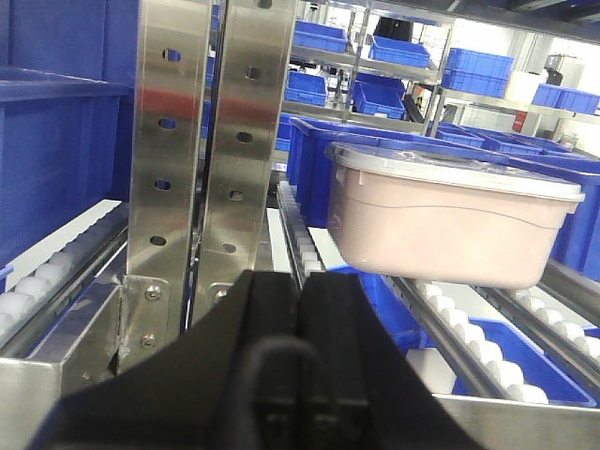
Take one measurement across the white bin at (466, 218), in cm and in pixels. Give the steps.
Actual size ≈ 29.3 cm
Edge pixels: (329, 205), (559, 228)
Apparent size = √((559 - 329)² + (228 - 205)²) = 231 px
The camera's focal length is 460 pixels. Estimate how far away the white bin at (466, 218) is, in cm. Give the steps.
Distance = focal length · actual size / apparent size = 460 · 29.3 / 231 = 58.3 cm
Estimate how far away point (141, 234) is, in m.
0.382
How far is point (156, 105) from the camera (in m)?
0.329
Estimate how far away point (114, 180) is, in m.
0.690
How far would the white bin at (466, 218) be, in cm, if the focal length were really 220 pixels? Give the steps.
Distance = focal length · actual size / apparent size = 220 · 29.3 / 231 = 27.9 cm
